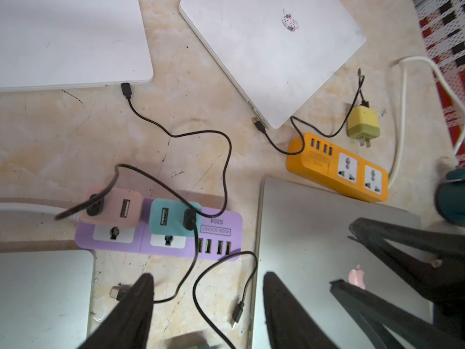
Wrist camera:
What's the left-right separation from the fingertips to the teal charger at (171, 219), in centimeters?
2.6 left
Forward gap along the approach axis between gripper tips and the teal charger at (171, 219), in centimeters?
5.6
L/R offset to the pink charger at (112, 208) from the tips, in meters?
0.067 left
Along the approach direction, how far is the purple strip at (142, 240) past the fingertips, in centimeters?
7.4
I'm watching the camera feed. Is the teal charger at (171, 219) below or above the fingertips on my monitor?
Above
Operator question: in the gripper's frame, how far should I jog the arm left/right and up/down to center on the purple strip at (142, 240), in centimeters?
5.9 left / 4.7 down
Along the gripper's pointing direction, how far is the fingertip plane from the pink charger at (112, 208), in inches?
2.0
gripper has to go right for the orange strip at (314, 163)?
Yes
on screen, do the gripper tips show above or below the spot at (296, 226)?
Below
